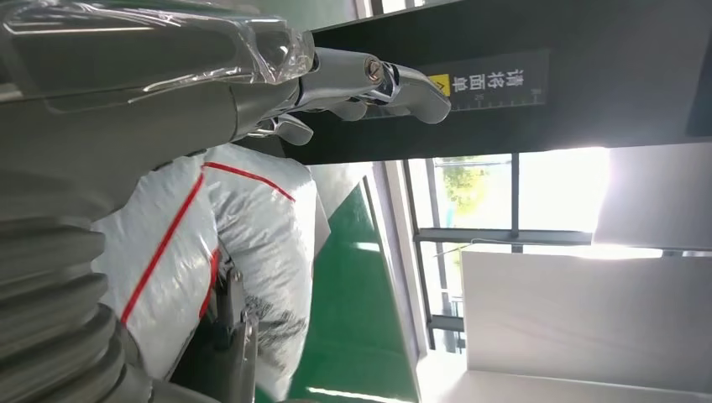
At what distance from the camera does the spot at (354, 47) appear (millimetres)? No need to be exact.
=> 317 mm
